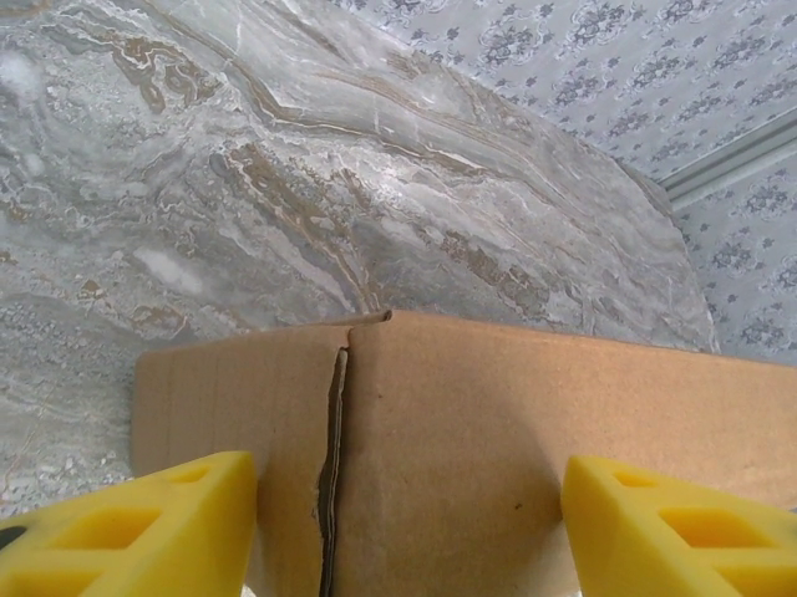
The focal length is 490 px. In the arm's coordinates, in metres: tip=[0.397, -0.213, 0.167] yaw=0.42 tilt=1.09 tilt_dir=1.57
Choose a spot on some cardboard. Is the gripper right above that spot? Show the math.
Cardboard: at (498, 411)
Spot straight below the gripper: (411, 482)
Offset right in the picture: about 0.008 m
Offset up in the picture: about 0.012 m
Picture right, in the arm's axes = (cos(yaw), sin(yaw)) = (cos(0.42), sin(0.42)) = (0.913, 0.408)
Picture up, in the arm's axes = (-sin(yaw), cos(yaw)) = (-0.408, 0.913)
Move = offset right * picture right + offset up * picture up = 0.008 * (0.913, 0.408) + 0.012 * (-0.408, 0.913) = (0.002, 0.014) m
Target = tip + move = (0.397, -0.213) + (0.002, 0.014) = (0.399, -0.199) m
Length of the move = sqrt(0.002^2 + 0.014^2) = 0.014 m
Lined up (within 0.02 m)? 0.014 < 0.02, so yes
